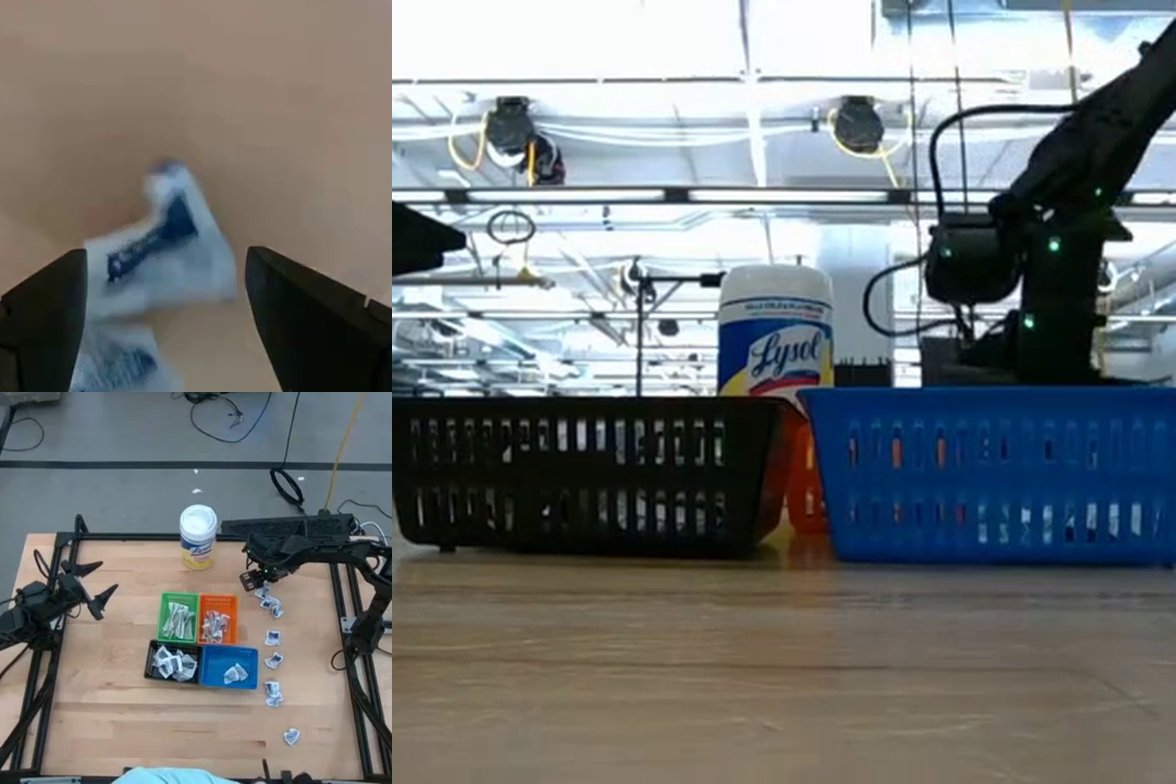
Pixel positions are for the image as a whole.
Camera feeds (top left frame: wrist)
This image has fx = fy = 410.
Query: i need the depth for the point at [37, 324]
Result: 2.4 in
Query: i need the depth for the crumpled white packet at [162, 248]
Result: 4.6 in
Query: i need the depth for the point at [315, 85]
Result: 4.9 in
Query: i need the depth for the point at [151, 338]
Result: 4.8 in
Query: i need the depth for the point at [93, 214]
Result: 4.7 in
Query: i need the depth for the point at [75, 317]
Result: 3.4 in
